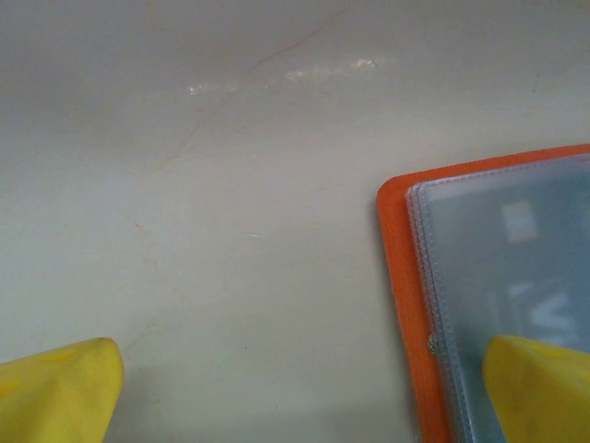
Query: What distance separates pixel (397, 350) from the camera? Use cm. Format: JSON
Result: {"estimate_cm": 11.3}
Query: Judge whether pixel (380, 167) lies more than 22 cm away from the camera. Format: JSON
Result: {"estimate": false}
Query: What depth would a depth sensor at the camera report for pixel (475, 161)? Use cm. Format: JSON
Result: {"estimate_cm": 11.9}
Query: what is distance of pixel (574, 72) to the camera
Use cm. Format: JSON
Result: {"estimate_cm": 12.2}
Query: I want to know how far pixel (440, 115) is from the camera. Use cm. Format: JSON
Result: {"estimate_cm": 12.0}
